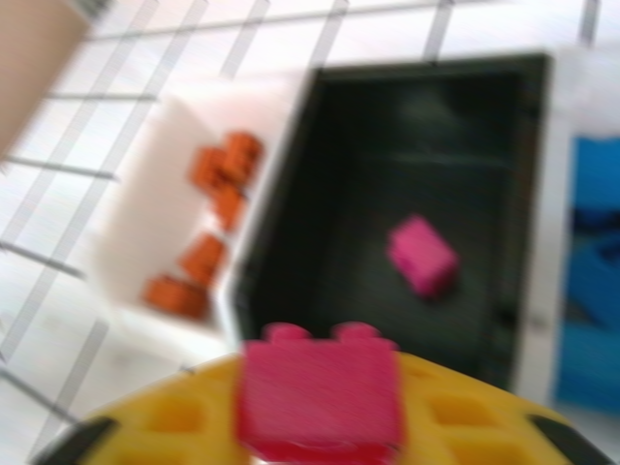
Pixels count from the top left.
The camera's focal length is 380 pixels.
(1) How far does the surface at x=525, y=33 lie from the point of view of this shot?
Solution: 271 mm
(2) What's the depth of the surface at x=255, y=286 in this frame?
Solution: 183 mm
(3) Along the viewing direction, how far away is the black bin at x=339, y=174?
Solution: 250 mm
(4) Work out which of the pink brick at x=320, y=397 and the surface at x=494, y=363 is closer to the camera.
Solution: The pink brick at x=320, y=397
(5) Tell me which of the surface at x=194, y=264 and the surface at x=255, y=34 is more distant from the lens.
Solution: The surface at x=255, y=34
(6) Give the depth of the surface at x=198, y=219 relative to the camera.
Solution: 312 mm
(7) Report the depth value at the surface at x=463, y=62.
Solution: 185 mm
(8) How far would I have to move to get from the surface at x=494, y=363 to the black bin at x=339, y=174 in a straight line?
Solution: 153 mm
